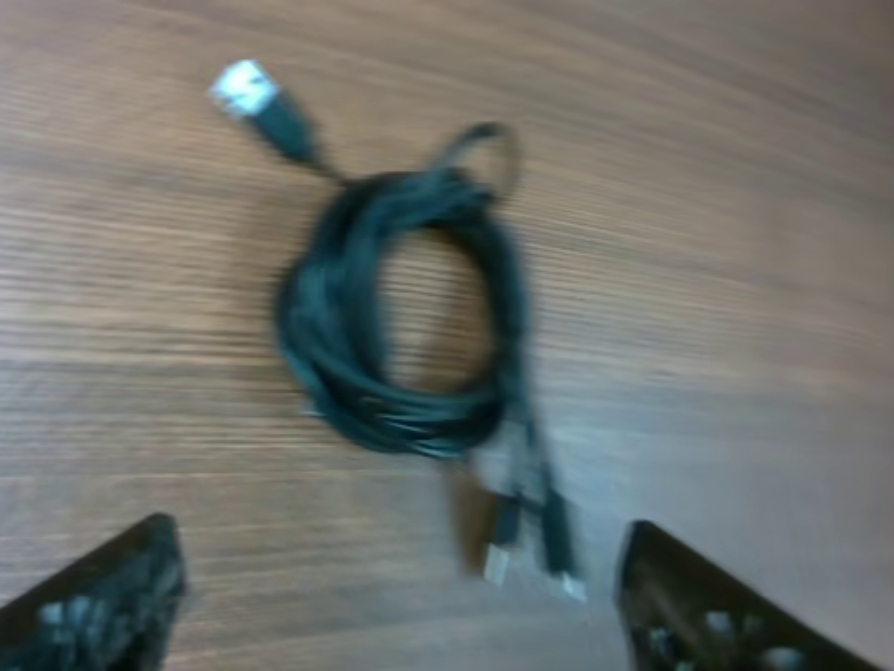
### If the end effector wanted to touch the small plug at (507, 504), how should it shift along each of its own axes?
3.6cm to the right, 7.3cm down, 9.4cm forward.

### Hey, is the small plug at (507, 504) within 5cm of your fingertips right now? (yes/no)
No.

